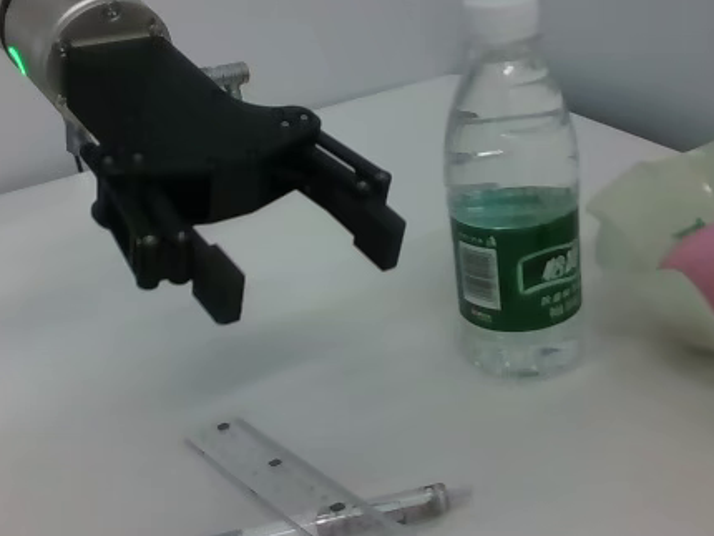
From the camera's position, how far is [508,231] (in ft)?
1.45

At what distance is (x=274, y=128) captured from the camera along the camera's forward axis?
0.37 metres

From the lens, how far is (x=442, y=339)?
525mm

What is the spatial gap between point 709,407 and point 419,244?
230 millimetres

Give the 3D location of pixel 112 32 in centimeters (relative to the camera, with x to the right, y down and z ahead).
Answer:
(-9.5, -9.1, 38.7)

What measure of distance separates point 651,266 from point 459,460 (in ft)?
0.48

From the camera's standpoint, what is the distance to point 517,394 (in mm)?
471

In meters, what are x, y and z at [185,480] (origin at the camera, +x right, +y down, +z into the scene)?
(-0.076, 0.094, 0.443)

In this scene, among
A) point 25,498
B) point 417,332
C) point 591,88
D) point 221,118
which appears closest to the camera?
point 221,118

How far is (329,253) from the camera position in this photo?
0.64 meters

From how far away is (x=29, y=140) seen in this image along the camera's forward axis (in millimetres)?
811

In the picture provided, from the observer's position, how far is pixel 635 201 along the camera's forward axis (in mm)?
528

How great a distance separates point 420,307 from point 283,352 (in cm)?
8.2

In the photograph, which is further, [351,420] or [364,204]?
[351,420]

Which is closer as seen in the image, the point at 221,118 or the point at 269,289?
the point at 221,118

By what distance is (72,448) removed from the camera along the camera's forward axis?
477 millimetres

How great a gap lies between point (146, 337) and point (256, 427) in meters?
0.12

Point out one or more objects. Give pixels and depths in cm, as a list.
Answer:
- ruler (311, 500): 41.7 cm
